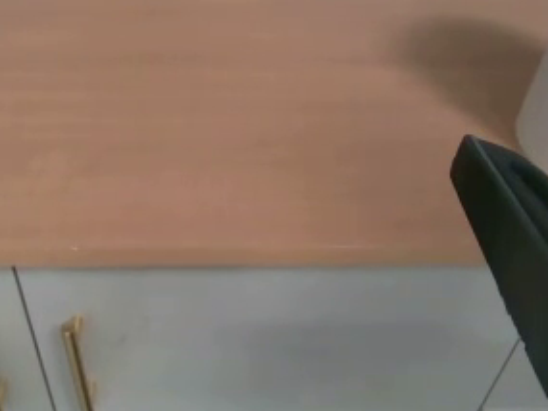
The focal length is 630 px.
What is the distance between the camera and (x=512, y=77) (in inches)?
25.18

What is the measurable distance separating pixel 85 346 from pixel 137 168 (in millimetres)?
158

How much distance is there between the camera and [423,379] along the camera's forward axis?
0.593m

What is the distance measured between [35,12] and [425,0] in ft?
1.507

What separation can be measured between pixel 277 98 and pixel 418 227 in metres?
0.188

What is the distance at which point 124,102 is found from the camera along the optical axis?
547 millimetres

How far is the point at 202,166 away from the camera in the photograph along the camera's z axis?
487mm

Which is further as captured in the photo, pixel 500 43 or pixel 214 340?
pixel 500 43

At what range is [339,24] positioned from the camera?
707 millimetres

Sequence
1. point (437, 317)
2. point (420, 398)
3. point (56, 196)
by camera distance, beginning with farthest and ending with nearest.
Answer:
point (420, 398) > point (437, 317) > point (56, 196)

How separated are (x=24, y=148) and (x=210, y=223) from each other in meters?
0.173

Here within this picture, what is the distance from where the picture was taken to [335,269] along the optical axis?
1.499 ft

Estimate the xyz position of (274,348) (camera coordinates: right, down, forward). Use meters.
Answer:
(-0.002, 0.119, 0.530)

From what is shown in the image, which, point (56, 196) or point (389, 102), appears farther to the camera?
point (389, 102)

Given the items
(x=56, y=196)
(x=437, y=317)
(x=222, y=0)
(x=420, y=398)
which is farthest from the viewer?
(x=222, y=0)

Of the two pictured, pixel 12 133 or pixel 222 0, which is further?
pixel 222 0

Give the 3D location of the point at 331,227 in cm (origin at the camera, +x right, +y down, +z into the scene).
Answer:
(3.8, 1.5, 44.8)

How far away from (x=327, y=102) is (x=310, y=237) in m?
0.179

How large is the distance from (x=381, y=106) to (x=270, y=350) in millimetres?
236

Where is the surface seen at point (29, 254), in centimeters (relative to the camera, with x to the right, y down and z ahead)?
(-16.4, 3.3, 40.3)

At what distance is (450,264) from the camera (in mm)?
458

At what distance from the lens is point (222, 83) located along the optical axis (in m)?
0.583

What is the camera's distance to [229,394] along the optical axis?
0.583 metres
